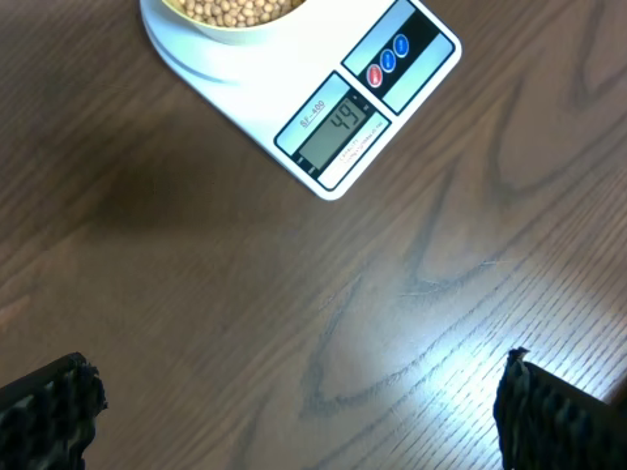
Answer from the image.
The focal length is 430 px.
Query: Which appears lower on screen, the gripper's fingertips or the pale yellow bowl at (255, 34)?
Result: The gripper's fingertips
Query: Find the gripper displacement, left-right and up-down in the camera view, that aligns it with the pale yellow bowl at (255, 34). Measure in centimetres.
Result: 2.7 centimetres to the left, 6.9 centimetres up
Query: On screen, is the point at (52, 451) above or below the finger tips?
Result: Below
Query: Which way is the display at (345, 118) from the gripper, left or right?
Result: Right
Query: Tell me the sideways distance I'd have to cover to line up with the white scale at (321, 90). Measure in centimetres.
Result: 1.5 centimetres to the right
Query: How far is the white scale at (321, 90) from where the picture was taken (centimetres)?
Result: 29.7 centimetres
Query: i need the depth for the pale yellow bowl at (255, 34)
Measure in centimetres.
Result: 25.3 centimetres
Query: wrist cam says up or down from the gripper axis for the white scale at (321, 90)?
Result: Up
